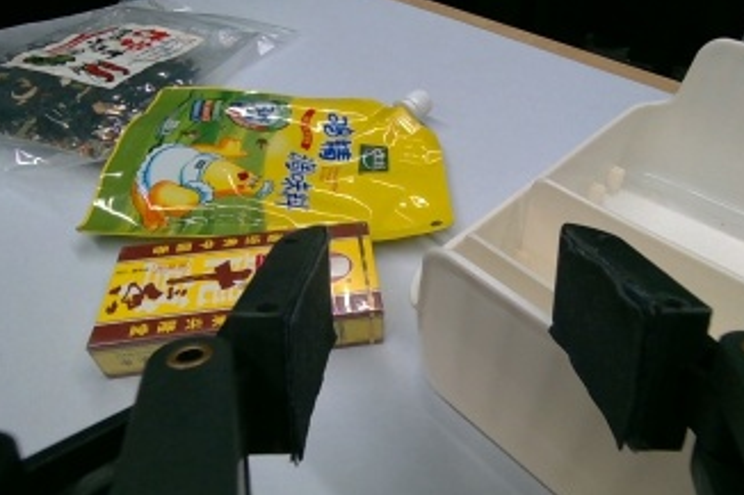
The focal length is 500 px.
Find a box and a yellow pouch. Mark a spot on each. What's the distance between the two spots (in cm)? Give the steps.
Box: at (181, 277), depth ≈ 22.4 cm
Yellow pouch: at (236, 163), depth ≈ 29.7 cm
Gap in the image plane ≈ 6.1 cm
Depth gap = 29.7 - 22.4 = 7.3 cm
Total distance = √(gap in the image plane² + depth gap²) = √(6.1² + 7.3²) = 9.5 cm
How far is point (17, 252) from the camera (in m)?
0.265
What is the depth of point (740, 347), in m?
0.066
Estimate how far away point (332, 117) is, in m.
0.350
